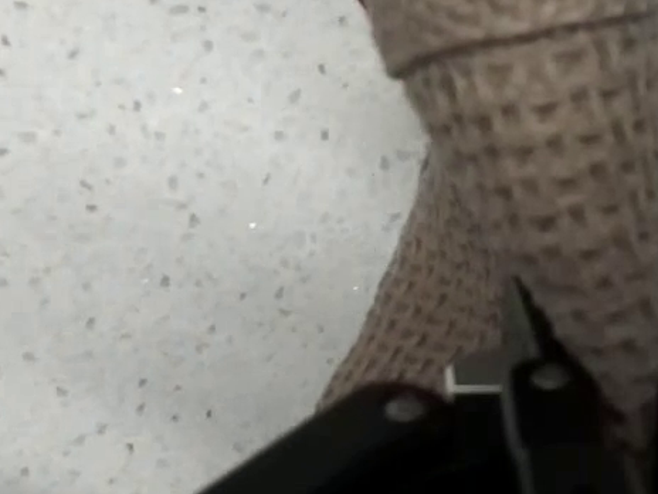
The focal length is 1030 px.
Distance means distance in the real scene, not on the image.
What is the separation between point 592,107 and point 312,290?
133mm

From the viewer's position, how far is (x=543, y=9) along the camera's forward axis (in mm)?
127

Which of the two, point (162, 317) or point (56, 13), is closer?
point (56, 13)

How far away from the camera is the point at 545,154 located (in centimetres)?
13.0

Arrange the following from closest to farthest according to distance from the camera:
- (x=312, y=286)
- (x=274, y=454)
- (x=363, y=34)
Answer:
(x=274, y=454), (x=363, y=34), (x=312, y=286)

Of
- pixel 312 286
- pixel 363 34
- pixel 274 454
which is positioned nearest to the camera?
pixel 274 454

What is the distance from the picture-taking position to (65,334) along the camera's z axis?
26.1cm

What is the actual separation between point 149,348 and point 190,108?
0.205ft

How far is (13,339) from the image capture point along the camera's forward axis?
0.863ft

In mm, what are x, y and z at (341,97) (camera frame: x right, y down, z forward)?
(3, -34, 236)

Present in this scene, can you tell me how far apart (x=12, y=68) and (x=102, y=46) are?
0.86 inches

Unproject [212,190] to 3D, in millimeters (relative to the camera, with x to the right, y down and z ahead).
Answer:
(-27, -13, 245)

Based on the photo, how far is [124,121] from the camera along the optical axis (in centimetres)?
24.1

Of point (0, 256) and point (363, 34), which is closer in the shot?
point (363, 34)

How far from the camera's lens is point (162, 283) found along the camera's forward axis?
0.836 ft

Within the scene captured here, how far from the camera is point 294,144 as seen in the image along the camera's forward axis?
0.788 ft

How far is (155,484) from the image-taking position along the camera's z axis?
275 millimetres

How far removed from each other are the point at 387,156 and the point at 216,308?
0.057 m

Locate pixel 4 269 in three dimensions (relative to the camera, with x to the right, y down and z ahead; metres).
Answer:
(-0.078, 0.005, 0.256)

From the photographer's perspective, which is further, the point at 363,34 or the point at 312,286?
the point at 312,286

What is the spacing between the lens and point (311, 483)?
0.348ft

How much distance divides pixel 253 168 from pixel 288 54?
0.028 m

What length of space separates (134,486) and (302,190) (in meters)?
0.094
